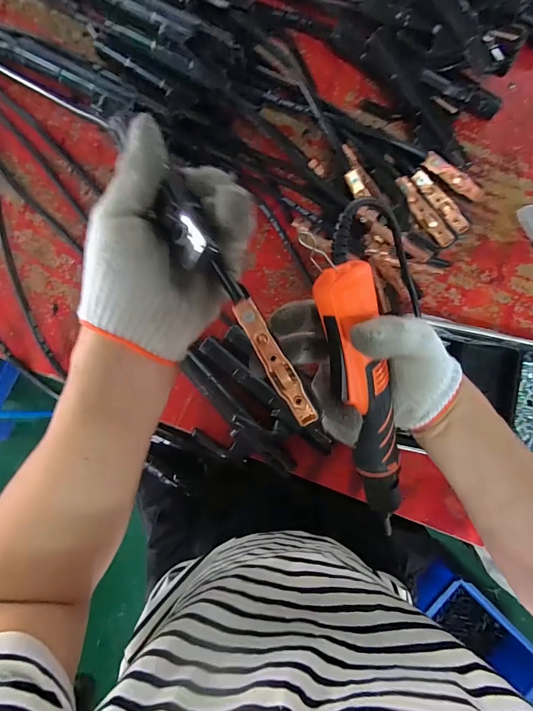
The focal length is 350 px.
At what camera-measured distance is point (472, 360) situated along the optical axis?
18.16 inches

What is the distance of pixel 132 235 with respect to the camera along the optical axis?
215 millimetres

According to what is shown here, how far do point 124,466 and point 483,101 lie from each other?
0.59 meters

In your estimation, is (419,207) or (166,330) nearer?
(166,330)

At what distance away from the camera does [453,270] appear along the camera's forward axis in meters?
0.46

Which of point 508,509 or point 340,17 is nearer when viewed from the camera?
point 508,509

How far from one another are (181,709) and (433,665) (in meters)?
0.18

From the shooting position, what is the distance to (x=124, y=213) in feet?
0.71

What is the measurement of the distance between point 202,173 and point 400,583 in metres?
0.52

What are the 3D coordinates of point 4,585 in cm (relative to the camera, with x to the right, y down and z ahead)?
(-19.1, 16.8, 25.9)

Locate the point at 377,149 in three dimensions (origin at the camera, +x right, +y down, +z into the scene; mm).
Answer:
(132, -244, 419)

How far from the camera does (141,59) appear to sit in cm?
44.2

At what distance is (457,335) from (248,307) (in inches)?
11.71

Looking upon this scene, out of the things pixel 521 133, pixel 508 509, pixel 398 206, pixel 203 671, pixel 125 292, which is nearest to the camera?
pixel 125 292

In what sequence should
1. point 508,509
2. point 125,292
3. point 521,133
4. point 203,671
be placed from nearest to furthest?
point 125,292 → point 203,671 → point 508,509 → point 521,133

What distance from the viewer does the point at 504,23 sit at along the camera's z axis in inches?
16.32

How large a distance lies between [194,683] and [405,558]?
0.36 meters

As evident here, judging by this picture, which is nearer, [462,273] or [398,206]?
[398,206]

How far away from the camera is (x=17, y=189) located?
17.93 inches

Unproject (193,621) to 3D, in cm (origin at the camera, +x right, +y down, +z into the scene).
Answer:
(-5.6, 20.4, 27.2)

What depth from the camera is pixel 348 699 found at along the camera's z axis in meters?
0.23

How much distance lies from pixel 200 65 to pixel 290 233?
21.7 cm

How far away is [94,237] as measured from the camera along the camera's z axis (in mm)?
214
